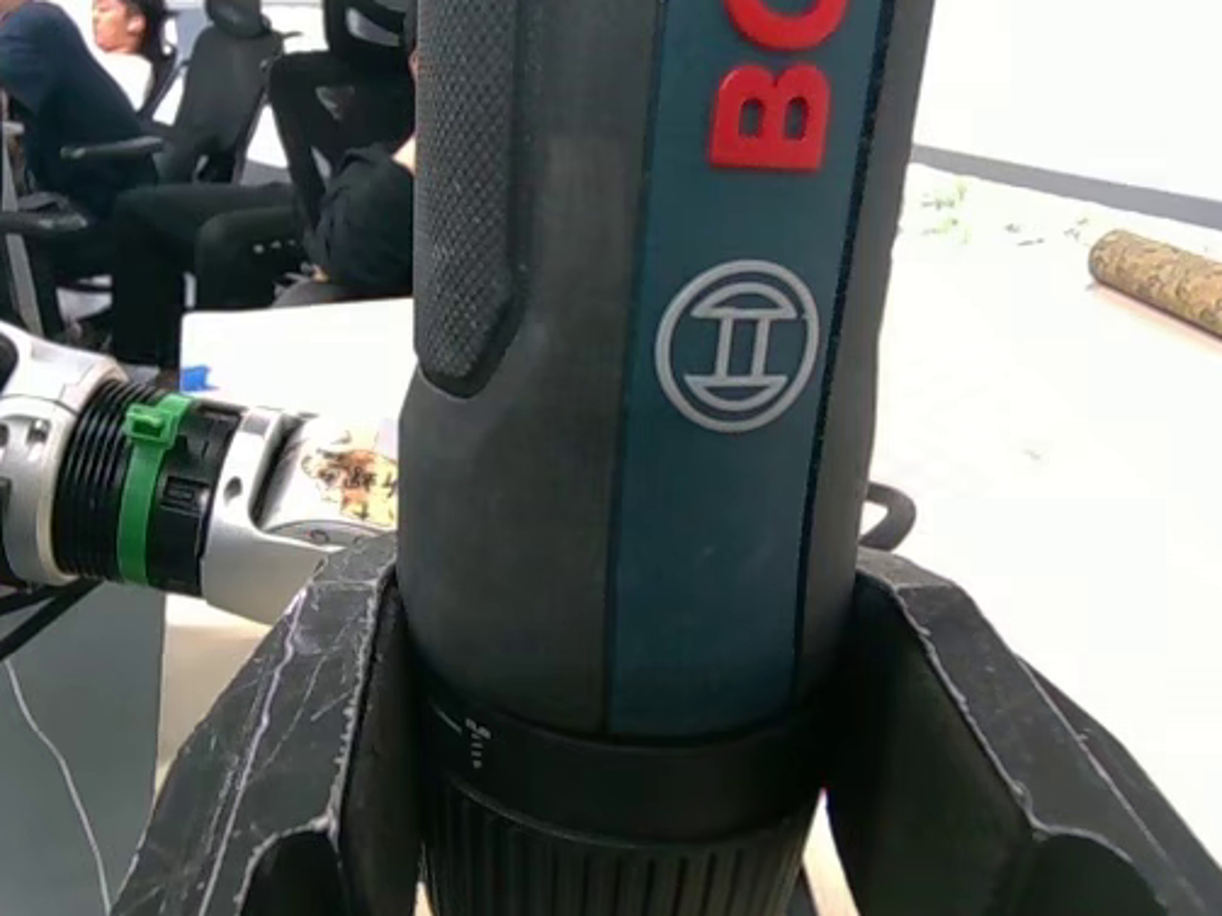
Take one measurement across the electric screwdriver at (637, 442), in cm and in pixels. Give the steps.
Physical span: about 3.4 cm
Opposite edges: (401, 432), (867, 452)
Span in pixels = sqrt((867 - 401)^2 + (452 - 432)^2) = 466 px
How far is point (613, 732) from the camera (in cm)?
7.1
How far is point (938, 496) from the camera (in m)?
0.410
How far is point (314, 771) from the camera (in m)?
0.060
